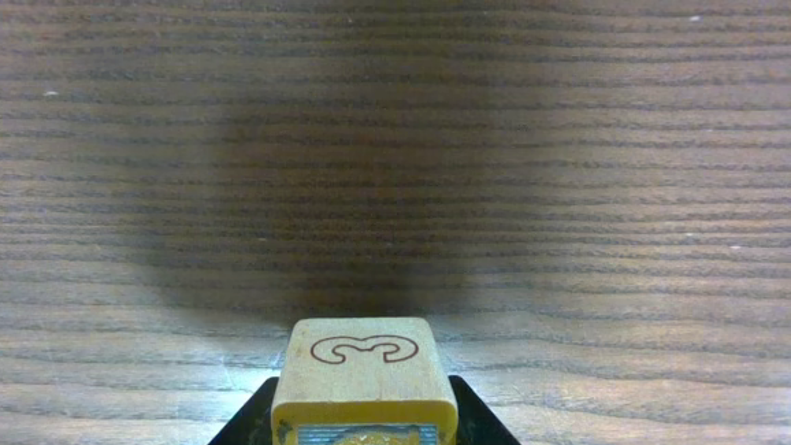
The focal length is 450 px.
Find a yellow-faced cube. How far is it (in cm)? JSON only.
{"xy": [363, 410], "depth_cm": 7.1}
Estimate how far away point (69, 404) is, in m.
0.117
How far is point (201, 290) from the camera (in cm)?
11.2
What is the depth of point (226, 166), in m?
0.106
